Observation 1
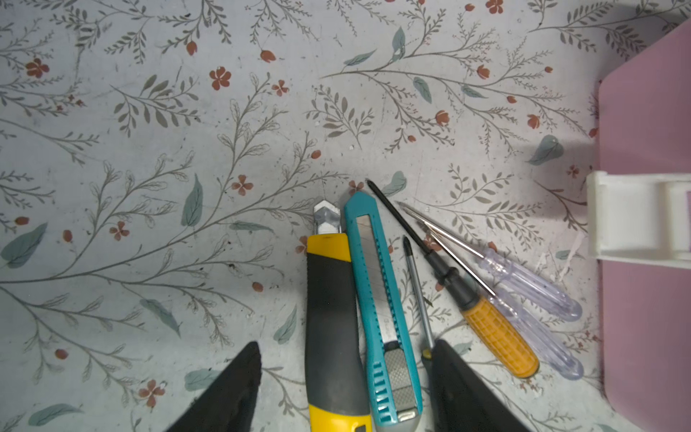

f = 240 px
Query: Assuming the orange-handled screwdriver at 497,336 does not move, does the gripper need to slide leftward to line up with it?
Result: Nope
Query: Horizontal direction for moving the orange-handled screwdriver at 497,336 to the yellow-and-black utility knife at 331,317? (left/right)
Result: Left
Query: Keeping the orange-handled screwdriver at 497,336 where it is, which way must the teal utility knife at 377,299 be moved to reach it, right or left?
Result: Right
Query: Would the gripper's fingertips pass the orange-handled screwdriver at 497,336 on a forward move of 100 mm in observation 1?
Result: Yep
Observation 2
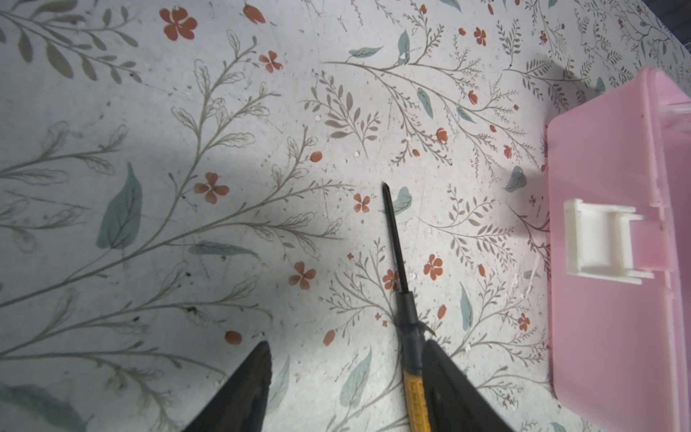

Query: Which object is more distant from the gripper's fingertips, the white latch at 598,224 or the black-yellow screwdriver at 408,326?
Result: The white latch
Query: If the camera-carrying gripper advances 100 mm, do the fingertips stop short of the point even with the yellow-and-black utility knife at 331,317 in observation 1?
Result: Nope
